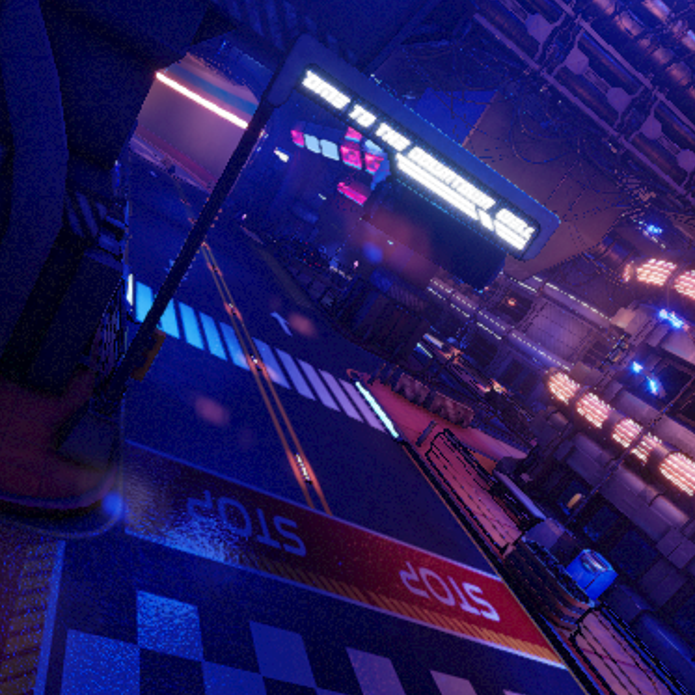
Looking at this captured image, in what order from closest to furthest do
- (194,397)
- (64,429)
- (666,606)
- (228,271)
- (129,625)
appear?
(129,625) → (64,429) → (194,397) → (666,606) → (228,271)

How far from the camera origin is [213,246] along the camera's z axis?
3532 cm

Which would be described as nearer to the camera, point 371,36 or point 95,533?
point 95,533

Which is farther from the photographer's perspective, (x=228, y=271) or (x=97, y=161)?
(x=228, y=271)

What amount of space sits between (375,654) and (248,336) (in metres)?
14.3

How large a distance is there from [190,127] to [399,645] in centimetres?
7706

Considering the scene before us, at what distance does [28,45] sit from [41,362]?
17.3 feet

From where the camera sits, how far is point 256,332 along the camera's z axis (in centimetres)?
2353

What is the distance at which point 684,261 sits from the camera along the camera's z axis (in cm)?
2019

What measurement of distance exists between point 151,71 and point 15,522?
750 centimetres

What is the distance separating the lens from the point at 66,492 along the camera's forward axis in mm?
8337

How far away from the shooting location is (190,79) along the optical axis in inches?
2990

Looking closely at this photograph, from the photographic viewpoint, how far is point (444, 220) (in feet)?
32.5

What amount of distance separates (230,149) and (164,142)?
13.6 metres

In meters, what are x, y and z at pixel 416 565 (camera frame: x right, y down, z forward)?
(1.45, 4.94, 13.73)

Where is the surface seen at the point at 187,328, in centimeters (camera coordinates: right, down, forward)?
(-534, -60, 1895)

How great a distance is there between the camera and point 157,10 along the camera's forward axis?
9.15m

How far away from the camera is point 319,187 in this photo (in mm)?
58509

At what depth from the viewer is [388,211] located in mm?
9531

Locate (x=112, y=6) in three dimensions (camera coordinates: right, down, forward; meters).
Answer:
(-3.68, -5.28, 8.92)

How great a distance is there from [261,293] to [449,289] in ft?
107

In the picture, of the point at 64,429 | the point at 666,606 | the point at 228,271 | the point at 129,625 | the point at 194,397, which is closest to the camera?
the point at 129,625

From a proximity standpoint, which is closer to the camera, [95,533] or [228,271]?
[95,533]
